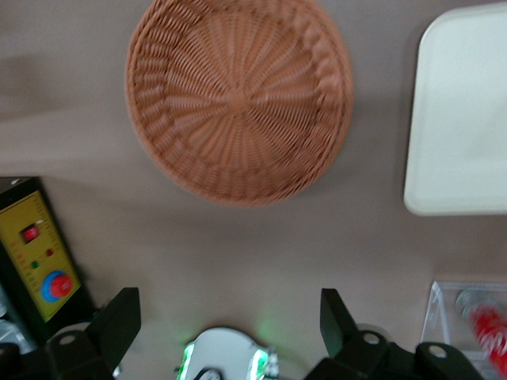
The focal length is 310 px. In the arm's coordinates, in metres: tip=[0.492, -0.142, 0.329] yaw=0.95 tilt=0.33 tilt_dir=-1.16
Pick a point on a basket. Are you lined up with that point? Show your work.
Basket: at (240, 96)
Where the gripper would land: (282, 137)
Offset right in the image ≈ -0.060 m
Offset up in the image ≈ 0.057 m
Image right, in the arm's axes = (cos(yaw), sin(yaw)) = (cos(0.95), sin(0.95)) = (0.582, 0.813)
Image up, in the arm's axes = (-sin(yaw), cos(yaw)) = (-0.813, 0.582)
Move = offset right × image right + offset up × image up = -0.060 × (0.582, 0.813) + 0.057 × (-0.813, 0.582) = (-0.081, -0.016) m
New position = tip + move = (0.492, -0.142) + (-0.081, -0.016) = (0.411, -0.158) m
Length of the move = √((-0.081)² + (-0.016)²) = 0.083 m
Lined up (within 0.02 m)? 0.083 ≥ 0.02, so no
